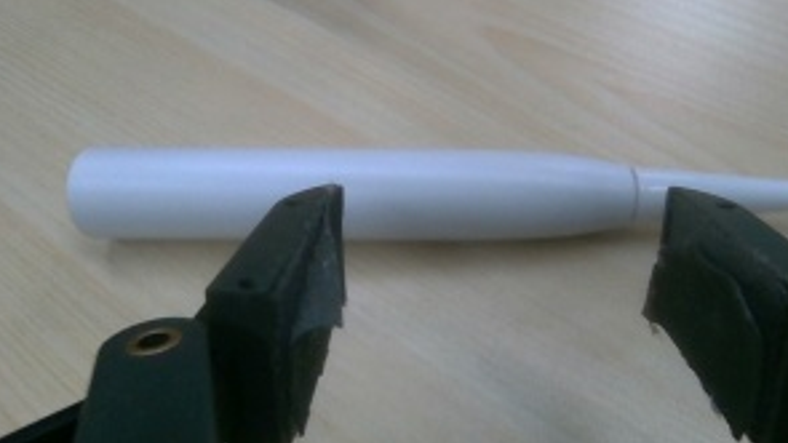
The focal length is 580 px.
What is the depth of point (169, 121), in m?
0.192
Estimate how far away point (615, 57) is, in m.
0.206
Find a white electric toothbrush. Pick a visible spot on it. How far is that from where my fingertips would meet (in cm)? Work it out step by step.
Where the fingertips would meet: pixel (493, 231), depth ≈ 11.2 cm
White electric toothbrush: pixel (418, 193), depth ≈ 15.1 cm
Ahead = object depth − fingertip depth = 15.1 − 11.2 = 3.9 cm
Right of the fingertips ≈ -1.6 cm
Down from the fingertips ≈ -0.7 cm
Straight-line distance = √(ahead² + right² + down²) = √(3.9² + (-1.6)² + (-0.7)²) = 4.3 cm
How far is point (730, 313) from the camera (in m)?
0.078
